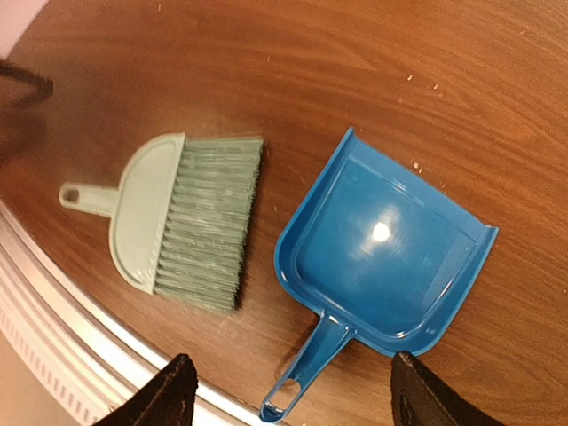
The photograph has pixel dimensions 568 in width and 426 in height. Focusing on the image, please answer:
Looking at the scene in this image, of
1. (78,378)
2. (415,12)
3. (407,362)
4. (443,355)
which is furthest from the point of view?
(415,12)

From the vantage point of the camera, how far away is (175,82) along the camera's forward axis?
0.787ft

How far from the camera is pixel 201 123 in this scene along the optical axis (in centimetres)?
22.6

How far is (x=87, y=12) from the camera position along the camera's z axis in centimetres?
30.1

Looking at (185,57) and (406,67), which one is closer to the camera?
(406,67)

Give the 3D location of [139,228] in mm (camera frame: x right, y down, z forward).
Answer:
(-114, 13, 212)

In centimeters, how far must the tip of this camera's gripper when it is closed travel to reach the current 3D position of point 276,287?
10.2

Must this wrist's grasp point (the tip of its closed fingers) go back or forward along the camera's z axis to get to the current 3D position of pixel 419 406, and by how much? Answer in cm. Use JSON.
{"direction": "back", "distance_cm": 1.7}

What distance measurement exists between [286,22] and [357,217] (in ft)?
0.614

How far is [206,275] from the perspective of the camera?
0.196m

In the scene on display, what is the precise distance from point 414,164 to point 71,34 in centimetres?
46.1

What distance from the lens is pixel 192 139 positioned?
0.222 meters

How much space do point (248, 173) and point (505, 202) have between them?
189mm

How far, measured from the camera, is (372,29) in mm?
224

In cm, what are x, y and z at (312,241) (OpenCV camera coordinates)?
(1.6, 2.0, 19.2)

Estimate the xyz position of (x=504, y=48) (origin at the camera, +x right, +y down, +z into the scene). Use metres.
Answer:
(0.205, -0.154, 0.205)

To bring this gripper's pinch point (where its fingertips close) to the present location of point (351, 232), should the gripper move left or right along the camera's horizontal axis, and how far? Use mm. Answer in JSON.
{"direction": "right", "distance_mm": 39}

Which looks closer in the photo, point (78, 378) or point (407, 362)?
point (407, 362)

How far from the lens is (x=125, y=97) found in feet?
0.808

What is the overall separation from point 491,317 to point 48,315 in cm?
37.6

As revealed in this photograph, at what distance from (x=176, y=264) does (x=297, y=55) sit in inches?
7.48

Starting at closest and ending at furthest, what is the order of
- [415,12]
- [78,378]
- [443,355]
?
[443,355] < [78,378] < [415,12]

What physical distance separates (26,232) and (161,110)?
0.668 feet

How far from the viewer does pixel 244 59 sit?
234mm

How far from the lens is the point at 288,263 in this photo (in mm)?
187

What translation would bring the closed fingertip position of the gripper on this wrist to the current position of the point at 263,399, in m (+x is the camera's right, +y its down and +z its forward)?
(-0.019, 0.074, 0.085)
